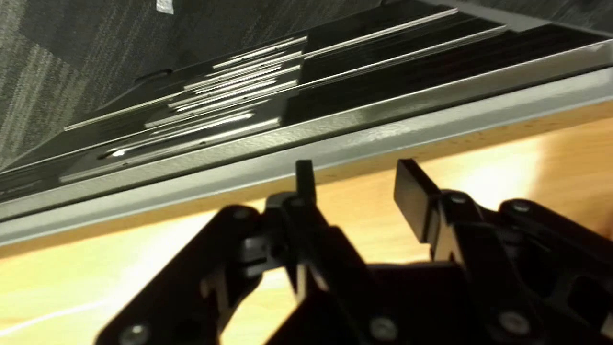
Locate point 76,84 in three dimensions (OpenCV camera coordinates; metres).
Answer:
(-0.724, -0.263, 1.089)

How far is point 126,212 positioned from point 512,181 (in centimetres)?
25.2

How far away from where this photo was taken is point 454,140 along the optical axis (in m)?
0.20

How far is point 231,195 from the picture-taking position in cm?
22.6

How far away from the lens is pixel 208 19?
0.98 meters

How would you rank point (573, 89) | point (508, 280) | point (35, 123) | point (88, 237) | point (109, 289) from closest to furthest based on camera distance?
point (508, 280) → point (573, 89) → point (88, 237) → point (109, 289) → point (35, 123)

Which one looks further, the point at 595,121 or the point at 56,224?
the point at 56,224

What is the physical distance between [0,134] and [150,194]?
4.310ft

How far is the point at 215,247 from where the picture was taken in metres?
0.10

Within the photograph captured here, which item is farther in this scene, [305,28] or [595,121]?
[305,28]

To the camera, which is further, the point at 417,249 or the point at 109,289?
the point at 109,289

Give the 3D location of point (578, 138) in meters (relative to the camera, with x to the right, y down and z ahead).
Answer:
(0.138, -0.015, 0.180)

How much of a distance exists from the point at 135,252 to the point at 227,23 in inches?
35.03

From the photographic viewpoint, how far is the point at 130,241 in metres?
0.23

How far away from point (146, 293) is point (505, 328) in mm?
81

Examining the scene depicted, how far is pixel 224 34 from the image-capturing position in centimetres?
100.2

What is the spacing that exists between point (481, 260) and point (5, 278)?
0.32 metres

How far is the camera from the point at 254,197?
22.0 centimetres

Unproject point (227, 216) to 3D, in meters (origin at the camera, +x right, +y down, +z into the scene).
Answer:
(-0.028, 0.016, 0.120)

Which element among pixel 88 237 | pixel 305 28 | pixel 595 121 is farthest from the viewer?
pixel 305 28

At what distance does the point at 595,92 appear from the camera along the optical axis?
19.3cm

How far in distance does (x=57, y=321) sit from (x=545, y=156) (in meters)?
0.36

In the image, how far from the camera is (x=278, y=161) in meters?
0.25
